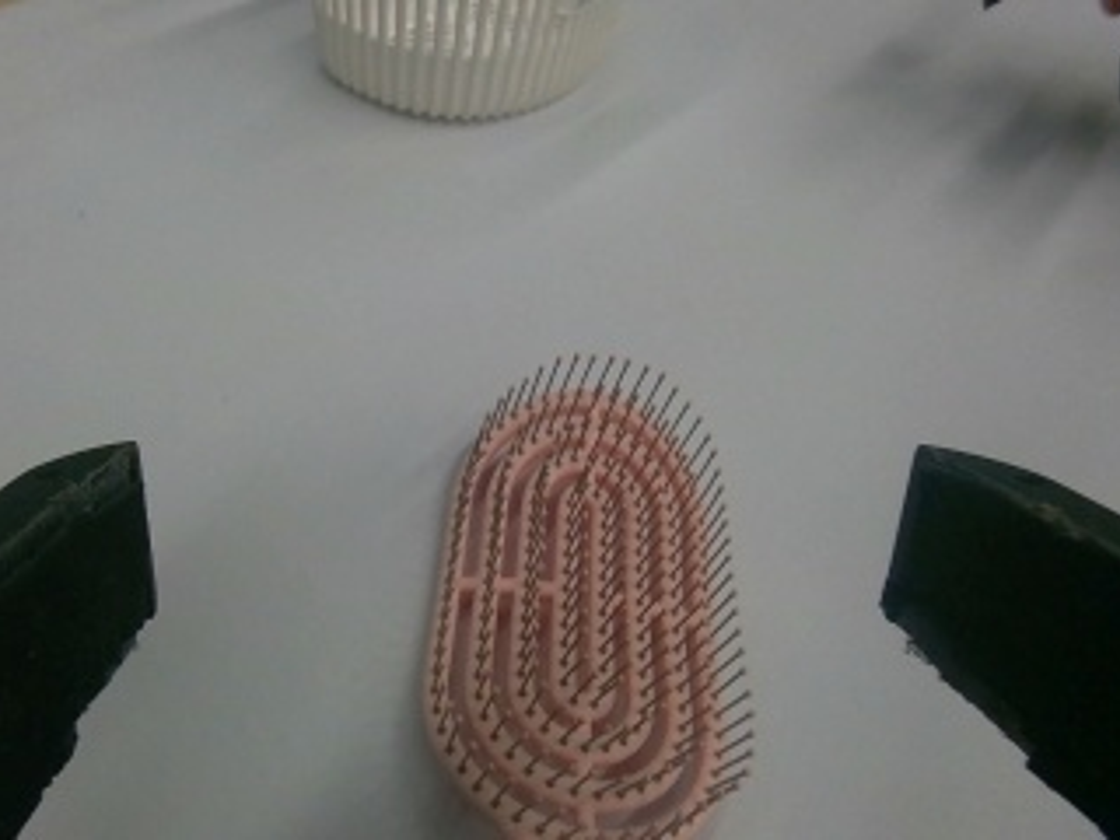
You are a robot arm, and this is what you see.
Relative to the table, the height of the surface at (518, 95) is 1.5 centimetres.
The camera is 19.0 centimetres above the table.
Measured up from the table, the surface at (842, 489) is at 0.0 centimetres.
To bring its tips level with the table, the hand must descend 9.6 centimetres.
